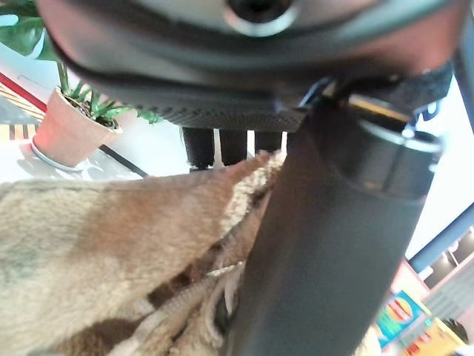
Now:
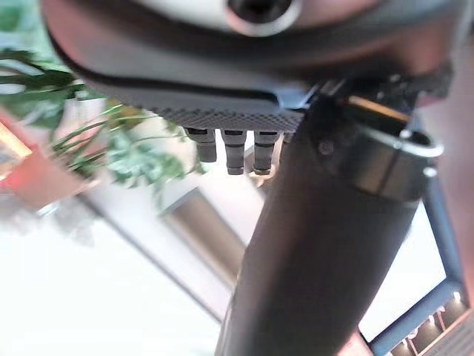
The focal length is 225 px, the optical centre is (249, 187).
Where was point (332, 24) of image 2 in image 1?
on the gripper
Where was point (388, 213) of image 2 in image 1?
on the gripper
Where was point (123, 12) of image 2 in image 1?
on the gripper
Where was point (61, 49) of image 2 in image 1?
on the gripper
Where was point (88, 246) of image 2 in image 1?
hidden
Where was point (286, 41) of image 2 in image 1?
on the gripper
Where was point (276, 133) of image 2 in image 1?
on the gripper
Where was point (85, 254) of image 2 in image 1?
hidden
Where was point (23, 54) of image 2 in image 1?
out of view
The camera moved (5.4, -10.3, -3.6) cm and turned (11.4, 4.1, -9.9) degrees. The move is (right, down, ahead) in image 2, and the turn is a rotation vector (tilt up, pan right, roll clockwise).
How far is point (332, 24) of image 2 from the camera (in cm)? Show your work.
In image 1: it moves with the camera, so can't triangulate
Estimated depth ≈ 4.2 cm
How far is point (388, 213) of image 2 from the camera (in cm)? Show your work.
In image 1: it moves with the camera, so can't triangulate
Estimated depth ≈ 5.8 cm
